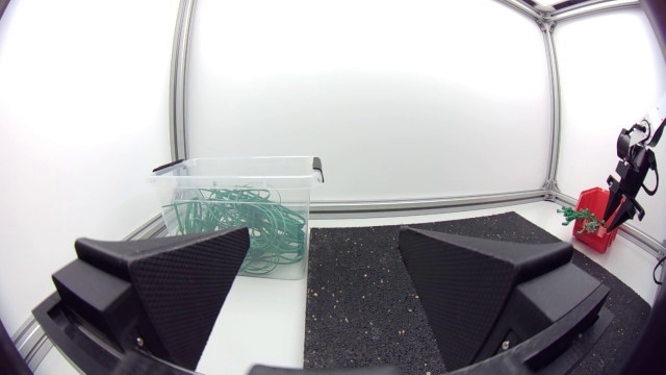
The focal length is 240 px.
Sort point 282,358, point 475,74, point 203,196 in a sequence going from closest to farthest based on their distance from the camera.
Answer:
point 282,358, point 203,196, point 475,74

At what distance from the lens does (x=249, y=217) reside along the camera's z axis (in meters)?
0.315

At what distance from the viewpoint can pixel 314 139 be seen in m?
0.618

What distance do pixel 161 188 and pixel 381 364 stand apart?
0.377m

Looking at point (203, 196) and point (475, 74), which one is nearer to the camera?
point (203, 196)

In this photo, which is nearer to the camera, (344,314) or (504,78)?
(344,314)

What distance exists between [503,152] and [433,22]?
19.18 inches

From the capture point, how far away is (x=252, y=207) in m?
0.310

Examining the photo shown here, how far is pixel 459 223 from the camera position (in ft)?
1.666

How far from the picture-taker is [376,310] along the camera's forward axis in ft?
0.860

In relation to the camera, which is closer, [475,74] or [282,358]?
[282,358]

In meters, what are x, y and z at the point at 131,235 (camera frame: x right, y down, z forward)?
(-0.402, 0.139, 0.361)

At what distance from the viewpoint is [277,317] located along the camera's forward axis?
26.4cm

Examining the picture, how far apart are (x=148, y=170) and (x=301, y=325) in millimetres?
481

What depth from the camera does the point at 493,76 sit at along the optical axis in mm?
588

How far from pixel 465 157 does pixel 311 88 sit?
19.96 inches

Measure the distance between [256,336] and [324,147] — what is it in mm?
483

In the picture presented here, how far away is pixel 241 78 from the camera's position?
0.580 meters

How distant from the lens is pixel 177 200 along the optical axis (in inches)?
12.20

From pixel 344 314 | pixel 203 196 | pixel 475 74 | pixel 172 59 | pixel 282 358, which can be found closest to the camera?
pixel 282 358

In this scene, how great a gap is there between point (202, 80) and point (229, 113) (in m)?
0.133

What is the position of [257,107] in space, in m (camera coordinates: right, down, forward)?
(-0.175, -0.165, 0.598)

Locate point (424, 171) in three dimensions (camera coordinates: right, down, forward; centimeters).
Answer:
(29.3, 0.5, 64.2)
